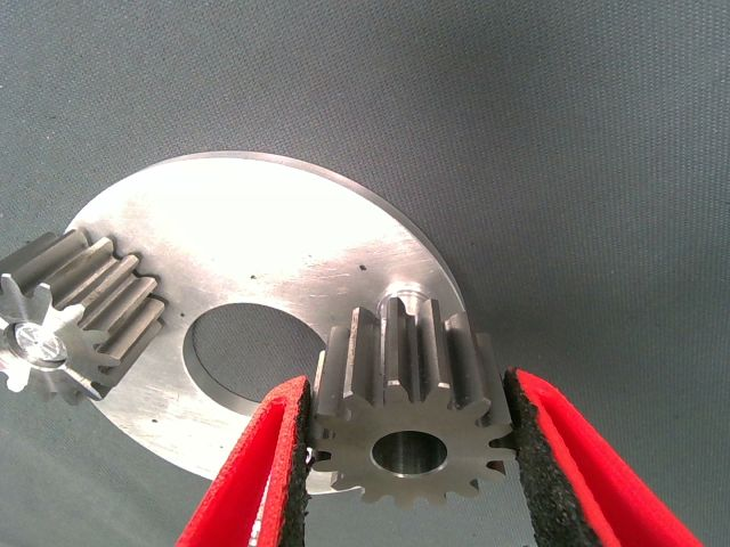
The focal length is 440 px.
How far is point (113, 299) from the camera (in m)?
0.115
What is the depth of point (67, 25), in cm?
10.2
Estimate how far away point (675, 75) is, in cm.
9.7
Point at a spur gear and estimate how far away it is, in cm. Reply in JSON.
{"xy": [80, 316], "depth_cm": 10.2}
